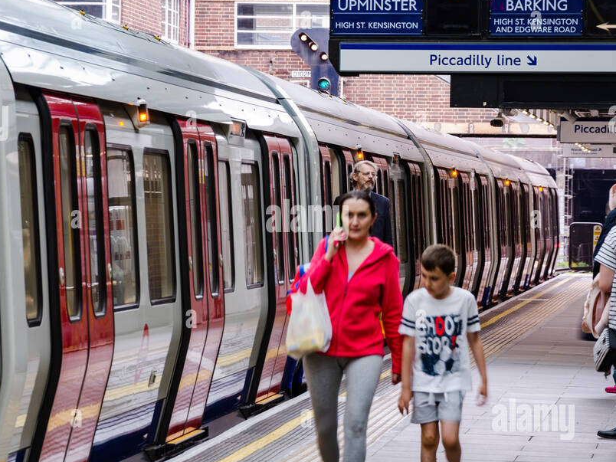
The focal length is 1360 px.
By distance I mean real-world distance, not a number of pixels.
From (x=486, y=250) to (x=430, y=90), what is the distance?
18545mm

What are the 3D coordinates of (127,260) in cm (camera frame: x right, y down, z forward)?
(-110, 18, 832)

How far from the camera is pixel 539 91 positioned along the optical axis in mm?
13748

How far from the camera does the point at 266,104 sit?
1205 cm

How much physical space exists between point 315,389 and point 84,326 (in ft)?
4.50

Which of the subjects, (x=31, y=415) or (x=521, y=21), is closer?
(x=31, y=415)

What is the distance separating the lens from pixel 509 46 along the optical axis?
44.8 ft

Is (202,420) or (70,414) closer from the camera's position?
(70,414)

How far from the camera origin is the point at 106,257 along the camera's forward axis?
7.94 metres

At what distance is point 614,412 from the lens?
37.5 ft

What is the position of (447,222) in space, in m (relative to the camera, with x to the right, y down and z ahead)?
(2.15, -0.13, 20.99)

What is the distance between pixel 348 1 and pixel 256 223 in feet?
11.5

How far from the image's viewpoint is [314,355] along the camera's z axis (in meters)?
7.21

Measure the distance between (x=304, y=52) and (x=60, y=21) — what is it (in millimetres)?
11290

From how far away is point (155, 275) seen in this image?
29.0 feet

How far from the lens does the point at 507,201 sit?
29081mm

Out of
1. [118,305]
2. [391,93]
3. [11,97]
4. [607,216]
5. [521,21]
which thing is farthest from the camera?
[391,93]

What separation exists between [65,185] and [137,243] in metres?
1.16

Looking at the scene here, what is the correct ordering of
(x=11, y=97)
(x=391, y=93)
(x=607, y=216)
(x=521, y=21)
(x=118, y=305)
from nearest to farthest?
(x=11, y=97), (x=118, y=305), (x=607, y=216), (x=521, y=21), (x=391, y=93)

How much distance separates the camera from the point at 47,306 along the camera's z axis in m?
7.12

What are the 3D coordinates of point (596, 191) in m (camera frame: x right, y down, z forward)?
(9.89, -1.37, 46.66)

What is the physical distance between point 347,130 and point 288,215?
9.20ft

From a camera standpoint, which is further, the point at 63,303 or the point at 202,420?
the point at 202,420
